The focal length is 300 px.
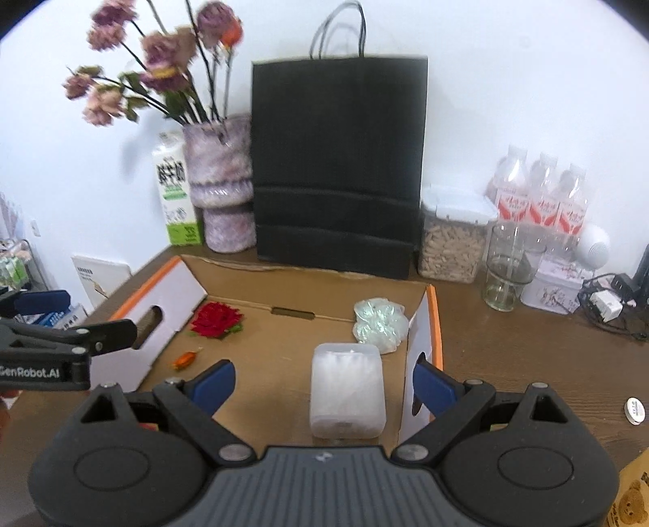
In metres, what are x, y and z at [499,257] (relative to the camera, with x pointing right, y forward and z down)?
(0.258, 0.391, -0.053)

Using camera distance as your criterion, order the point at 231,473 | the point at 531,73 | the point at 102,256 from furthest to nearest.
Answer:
1. the point at 102,256
2. the point at 531,73
3. the point at 231,473

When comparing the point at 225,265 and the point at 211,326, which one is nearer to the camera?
the point at 211,326

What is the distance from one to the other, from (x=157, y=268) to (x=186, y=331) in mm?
217

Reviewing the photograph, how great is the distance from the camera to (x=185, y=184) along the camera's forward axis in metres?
0.50

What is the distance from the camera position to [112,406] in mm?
69

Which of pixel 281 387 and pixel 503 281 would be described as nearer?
pixel 281 387

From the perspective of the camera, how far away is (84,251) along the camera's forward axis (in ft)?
2.87

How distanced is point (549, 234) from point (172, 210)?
2.266 feet

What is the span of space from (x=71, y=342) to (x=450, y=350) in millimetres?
363

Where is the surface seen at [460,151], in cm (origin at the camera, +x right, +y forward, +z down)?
(22.4, 42.3, -23.4)

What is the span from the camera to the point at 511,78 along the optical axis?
31.7 cm

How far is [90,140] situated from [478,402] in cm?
100.8

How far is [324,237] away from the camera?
459mm

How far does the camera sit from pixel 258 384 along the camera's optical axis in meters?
0.30

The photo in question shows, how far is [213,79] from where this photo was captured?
0.33 metres

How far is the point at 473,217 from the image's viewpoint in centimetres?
37.3
